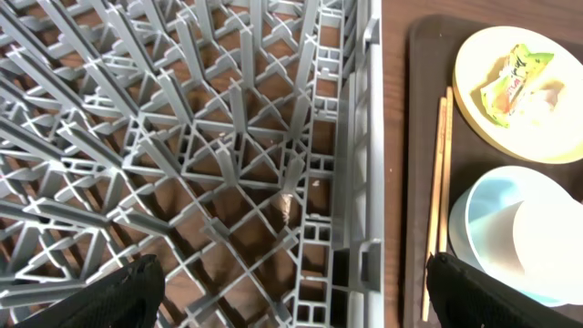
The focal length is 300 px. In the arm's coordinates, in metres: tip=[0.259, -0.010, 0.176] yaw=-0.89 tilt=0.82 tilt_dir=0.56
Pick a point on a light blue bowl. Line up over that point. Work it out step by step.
Light blue bowl: pixel (513, 183)
Spot straight below the gripper: (265, 273)
Offset right in the picture ≈ 0.243 m
Offset up in the picture ≈ 0.087 m
Picture right, in the arm's axes = (cos(yaw), sin(yaw)) = (cos(-0.89), sin(-0.89)) = (0.629, -0.777)
Picture up, in the arm's axes = (-sin(yaw), cos(yaw)) = (0.777, 0.629)
Move = offset right × picture right + offset up × picture up = 0.243 × (0.629, -0.777) + 0.087 × (0.777, 0.629) = (0.220, -0.134) m
New position = tip + move = (0.259, -0.010) + (0.220, -0.134) = (0.479, -0.144) m
Distance to move = √(0.220² + (-0.134)²) = 0.258 m
Lined up before moving (within 0.02 m)? 0.258 ≥ 0.02, so no
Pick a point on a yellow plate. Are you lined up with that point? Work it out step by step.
Yellow plate: pixel (547, 144)
Spot straight below the gripper: (265, 273)
Offset right in the picture ≈ 0.325 m
Offset up in the picture ≈ 0.146 m
Picture right, in the arm's axes = (cos(yaw), sin(yaw)) = (cos(-0.89), sin(-0.89)) = (0.629, -0.777)
Picture up, in the arm's axes = (-sin(yaw), cos(yaw)) = (0.777, 0.629)
Move = offset right × picture right + offset up × picture up = 0.325 × (0.629, -0.777) + 0.146 × (0.777, 0.629) = (0.318, -0.161) m
New position = tip + move = (0.259, -0.010) + (0.318, -0.161) = (0.577, -0.171) m
Distance to move = √(0.318² + (-0.161)²) = 0.356 m
Lined up (within 0.02 m)? 0.356 ≥ 0.02, so no
